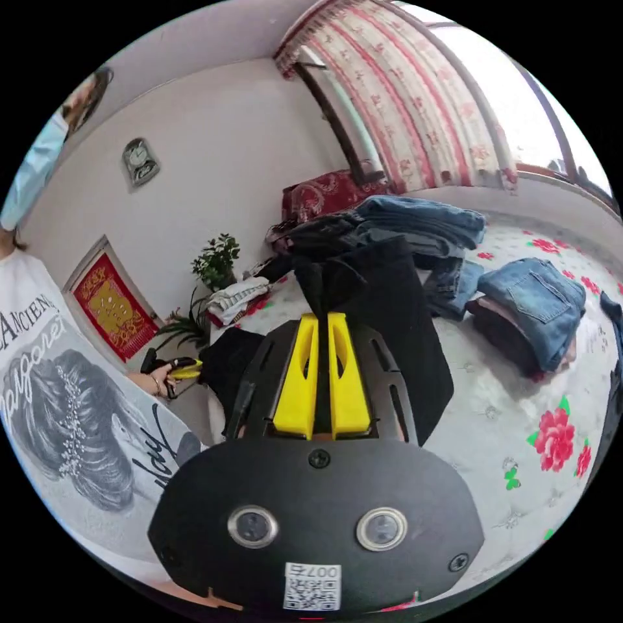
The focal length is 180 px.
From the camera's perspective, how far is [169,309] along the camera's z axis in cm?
145.2

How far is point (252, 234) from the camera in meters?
1.634

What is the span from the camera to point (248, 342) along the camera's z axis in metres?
0.710

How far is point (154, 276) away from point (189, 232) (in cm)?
53.0

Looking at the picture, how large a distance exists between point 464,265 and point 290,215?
4.922 feet

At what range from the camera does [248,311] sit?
42.53 inches

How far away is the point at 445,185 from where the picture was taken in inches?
43.62

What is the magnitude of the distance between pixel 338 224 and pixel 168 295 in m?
1.651

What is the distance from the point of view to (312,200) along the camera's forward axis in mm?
1321

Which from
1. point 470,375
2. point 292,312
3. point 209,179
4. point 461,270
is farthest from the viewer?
point 209,179

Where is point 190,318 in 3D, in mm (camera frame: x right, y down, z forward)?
(-1158, 18, 1496)

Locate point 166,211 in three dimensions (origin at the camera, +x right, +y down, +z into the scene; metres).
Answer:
(-1.330, -0.954, 1.163)

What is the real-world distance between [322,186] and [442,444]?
177.0 cm

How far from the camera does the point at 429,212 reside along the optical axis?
374 millimetres

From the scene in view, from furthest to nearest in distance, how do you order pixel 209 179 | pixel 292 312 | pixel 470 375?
pixel 209 179 → pixel 292 312 → pixel 470 375

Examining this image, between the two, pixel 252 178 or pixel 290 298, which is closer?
pixel 290 298

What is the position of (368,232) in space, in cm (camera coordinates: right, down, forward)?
(17.7, -26.8, 52.8)

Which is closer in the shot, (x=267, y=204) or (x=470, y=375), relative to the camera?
(x=470, y=375)

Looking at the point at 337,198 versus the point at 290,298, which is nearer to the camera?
the point at 290,298

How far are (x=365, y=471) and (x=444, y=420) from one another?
1.309 feet

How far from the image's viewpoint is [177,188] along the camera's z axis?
1133 mm

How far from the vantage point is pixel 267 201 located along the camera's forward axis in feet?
5.186

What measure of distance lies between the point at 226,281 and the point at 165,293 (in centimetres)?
78.3
